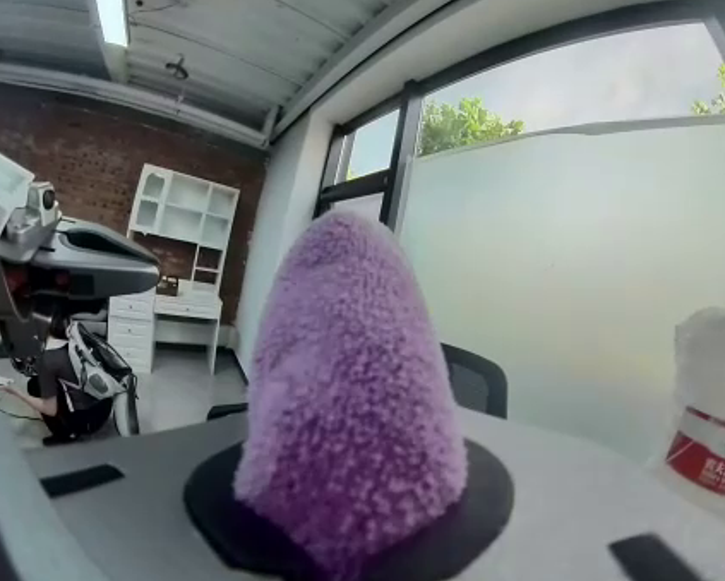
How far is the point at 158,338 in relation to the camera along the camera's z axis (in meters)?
2.451

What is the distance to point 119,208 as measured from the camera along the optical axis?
2019mm

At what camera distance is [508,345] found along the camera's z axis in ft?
3.186

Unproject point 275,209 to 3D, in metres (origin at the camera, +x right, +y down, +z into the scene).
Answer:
(-0.846, -0.771, 2.327)

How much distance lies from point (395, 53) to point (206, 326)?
3.198 m

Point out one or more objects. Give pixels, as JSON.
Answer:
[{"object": "fluffy purple cloth", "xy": [353, 384]}]

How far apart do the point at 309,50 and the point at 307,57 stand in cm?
8.6

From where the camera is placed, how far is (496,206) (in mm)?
1039

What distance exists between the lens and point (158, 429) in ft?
4.440

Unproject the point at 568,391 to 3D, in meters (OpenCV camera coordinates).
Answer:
(0.731, 0.377, 0.767)

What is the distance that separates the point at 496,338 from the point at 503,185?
0.666 meters

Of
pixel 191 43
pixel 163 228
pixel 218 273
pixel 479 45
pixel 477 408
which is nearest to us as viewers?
pixel 477 408

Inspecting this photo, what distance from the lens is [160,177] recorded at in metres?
2.004

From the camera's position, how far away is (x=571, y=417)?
2.433 ft

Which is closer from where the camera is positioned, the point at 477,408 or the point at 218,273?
the point at 477,408

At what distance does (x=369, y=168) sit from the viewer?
188.6 cm

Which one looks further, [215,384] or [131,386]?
[215,384]

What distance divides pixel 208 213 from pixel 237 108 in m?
1.391
